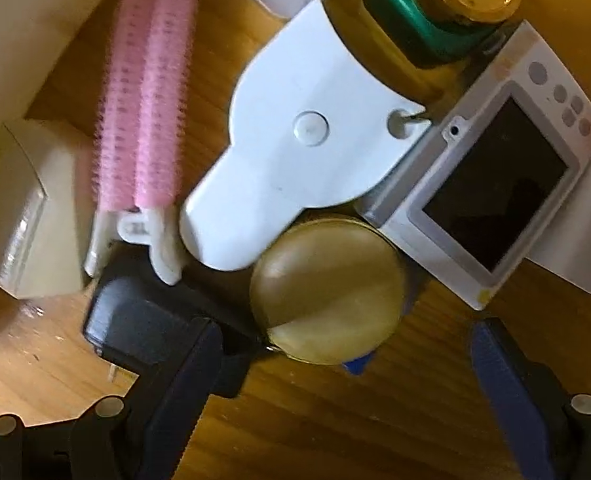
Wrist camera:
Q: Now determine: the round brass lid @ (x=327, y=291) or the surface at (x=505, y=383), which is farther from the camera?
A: the round brass lid @ (x=327, y=291)
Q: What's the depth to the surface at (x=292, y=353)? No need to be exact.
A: 14 cm
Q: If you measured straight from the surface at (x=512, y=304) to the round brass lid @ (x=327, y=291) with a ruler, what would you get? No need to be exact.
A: 9 cm
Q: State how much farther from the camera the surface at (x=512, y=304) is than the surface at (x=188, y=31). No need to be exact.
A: 5 cm
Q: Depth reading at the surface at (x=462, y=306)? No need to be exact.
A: 16 cm
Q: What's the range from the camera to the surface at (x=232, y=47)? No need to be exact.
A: 12 cm
